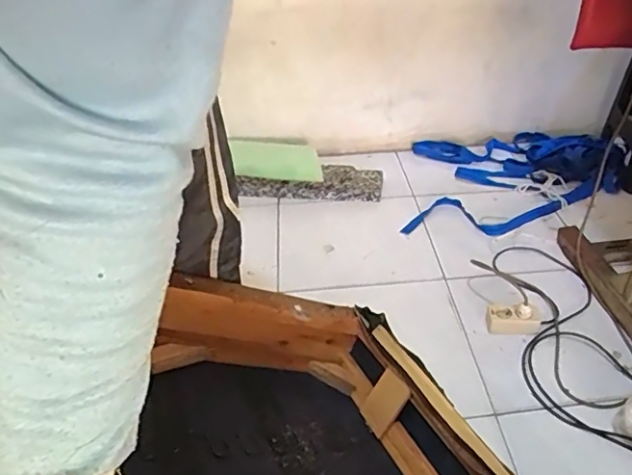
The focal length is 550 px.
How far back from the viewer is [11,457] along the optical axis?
0.928ft

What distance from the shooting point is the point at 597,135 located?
5.484ft

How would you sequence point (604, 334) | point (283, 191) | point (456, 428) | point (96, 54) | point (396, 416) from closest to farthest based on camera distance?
point (96, 54)
point (456, 428)
point (396, 416)
point (604, 334)
point (283, 191)

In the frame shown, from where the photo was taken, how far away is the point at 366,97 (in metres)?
1.704

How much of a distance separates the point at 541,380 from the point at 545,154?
2.913 ft

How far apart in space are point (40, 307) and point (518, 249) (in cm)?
125.0

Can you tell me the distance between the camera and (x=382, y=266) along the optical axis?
1318 millimetres

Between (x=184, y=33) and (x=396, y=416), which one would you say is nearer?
(x=184, y=33)

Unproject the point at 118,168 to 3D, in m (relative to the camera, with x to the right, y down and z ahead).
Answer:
(-0.083, -0.029, 0.256)

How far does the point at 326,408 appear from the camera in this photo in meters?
0.898

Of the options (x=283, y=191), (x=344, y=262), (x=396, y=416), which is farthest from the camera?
(x=283, y=191)

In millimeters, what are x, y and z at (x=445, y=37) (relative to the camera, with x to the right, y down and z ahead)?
(406, -610, 1659)

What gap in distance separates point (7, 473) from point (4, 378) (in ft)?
0.160

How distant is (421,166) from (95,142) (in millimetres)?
1544

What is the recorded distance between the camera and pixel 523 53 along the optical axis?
1649mm

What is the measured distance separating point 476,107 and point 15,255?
1.700 m

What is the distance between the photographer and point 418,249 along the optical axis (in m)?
1.383

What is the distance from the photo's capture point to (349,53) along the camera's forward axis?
1624mm

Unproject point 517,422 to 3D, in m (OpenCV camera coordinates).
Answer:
(0.372, 0.341, 0.945)

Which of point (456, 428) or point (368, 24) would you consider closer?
point (456, 428)

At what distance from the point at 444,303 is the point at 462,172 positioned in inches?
23.07

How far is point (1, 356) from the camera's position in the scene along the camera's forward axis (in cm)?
27.3

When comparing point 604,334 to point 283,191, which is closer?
point 604,334
